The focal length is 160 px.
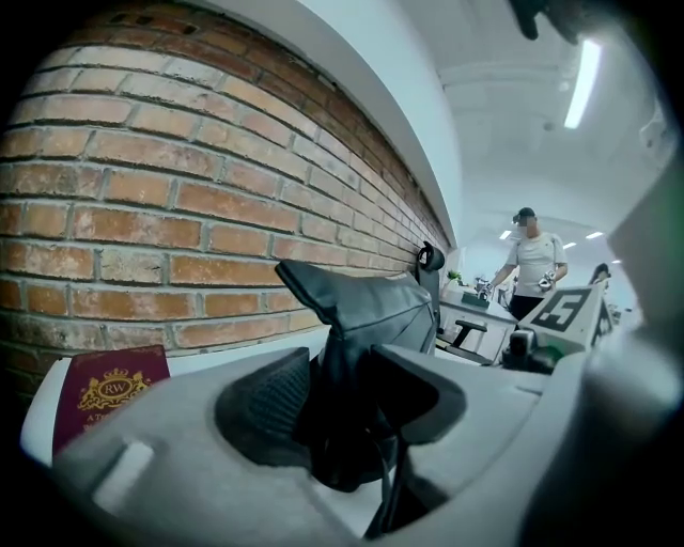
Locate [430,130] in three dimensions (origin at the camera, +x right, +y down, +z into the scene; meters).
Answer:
(0.394, -0.627, 0.527)

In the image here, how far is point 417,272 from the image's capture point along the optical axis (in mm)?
785

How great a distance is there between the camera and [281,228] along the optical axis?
0.31m

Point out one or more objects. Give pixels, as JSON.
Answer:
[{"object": "person", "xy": [534, 263]}]

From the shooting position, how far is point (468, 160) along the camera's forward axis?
1.91m

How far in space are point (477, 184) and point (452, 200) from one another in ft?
5.24

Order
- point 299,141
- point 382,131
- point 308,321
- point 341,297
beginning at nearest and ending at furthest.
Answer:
point 341,297 → point 299,141 → point 308,321 → point 382,131

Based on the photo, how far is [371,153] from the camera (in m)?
0.48

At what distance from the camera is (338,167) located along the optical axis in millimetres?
389

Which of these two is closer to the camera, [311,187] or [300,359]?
[300,359]

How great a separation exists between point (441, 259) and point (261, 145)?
1103 millimetres

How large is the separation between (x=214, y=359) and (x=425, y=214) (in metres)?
1.26

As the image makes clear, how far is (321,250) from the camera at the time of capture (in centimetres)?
40.4

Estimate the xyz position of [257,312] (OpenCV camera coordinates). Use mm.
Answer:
(-174, 85, 304)

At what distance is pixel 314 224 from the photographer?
375mm

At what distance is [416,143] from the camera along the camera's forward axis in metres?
0.46

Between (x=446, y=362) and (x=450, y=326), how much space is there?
2937 mm

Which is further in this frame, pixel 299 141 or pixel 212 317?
pixel 299 141
